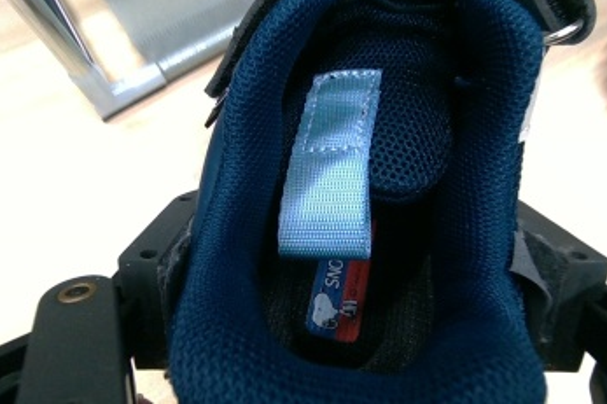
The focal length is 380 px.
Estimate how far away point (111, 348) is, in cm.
5.4
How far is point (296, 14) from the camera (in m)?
0.068
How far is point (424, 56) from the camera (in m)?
0.076
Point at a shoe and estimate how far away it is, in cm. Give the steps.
Pixel: (350, 303)
Edge pixels: (200, 189), (515, 198)
Size in pixels = sqrt((515 - 200)^2 + (198 - 189)^2) = 315 px
True size: about 5.8 cm
Distance = focal length * true size / size in pixels = 380 * 5.8 / 315 = 7.0 cm
